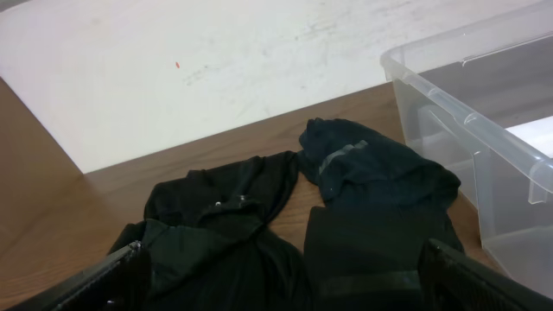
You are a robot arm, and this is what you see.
Q1. Please report the distance between the lens and the pale wall near (216, 60).
A1. 556 mm.

Q2. Guess how far the black clothes near (224, 233) is from the lens.
A2. 276 mm.

Q3. depth from camera for the spot at pixel (93, 45)
A3. 536 mm.

Q4. So how much further back is the spot at pixel (79, 223) than the spot at pixel (493, 179), then?
A4. 298 mm.

Q5. Depth of the spot at pixel (42, 187) from the viewer?
A5. 604 mm.

Q6. Quick one: depth of the spot at pixel (73, 106)?
A6. 598 mm.

Q7. Tell me how far it is between the black clothes near (224, 233) and the pale wall near (216, 60).
A7. 394 mm.

Q8. Estimate depth: the spot at pixel (166, 238).
A8. 286 mm.

